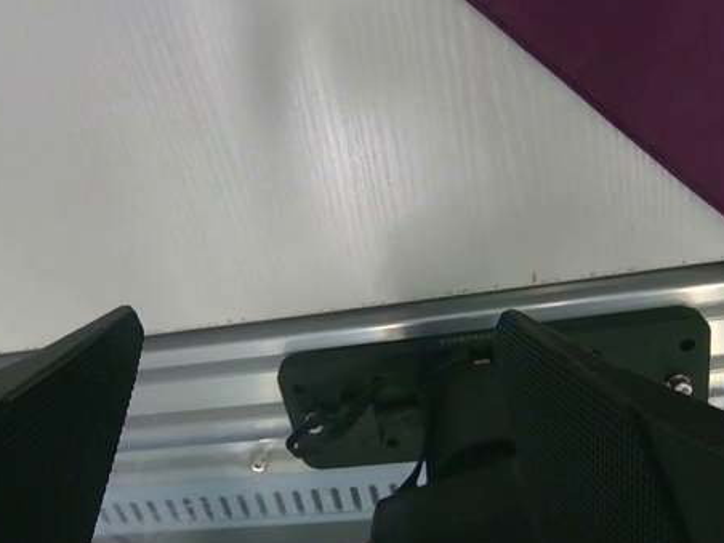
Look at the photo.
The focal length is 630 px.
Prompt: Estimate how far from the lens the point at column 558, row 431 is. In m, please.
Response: Around 0.115 meters

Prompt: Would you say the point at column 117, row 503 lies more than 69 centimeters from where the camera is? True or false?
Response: False

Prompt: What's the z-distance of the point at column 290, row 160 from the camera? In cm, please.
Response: Around 27.0 centimeters

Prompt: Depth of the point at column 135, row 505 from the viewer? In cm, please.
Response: Around 38.0 centimeters

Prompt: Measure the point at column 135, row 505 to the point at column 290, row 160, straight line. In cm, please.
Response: Around 24.5 centimeters

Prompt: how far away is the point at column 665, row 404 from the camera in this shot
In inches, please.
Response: Around 3.6 inches

